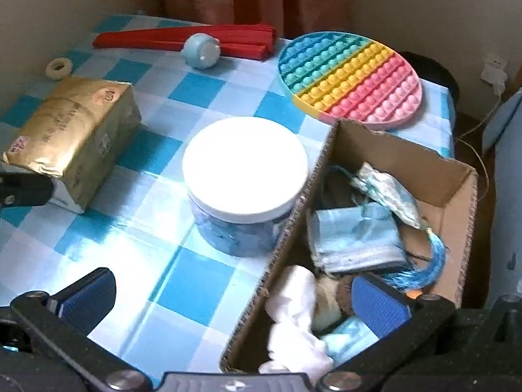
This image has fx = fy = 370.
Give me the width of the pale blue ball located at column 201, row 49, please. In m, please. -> 0.048 meters
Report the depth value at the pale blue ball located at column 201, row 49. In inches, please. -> 16.9 inches
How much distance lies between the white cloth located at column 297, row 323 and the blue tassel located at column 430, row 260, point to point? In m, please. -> 0.146 meters
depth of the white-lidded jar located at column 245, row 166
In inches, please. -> 10.9 inches
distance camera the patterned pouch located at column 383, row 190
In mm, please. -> 290 millimeters
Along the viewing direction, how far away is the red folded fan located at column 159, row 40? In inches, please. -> 19.1 inches
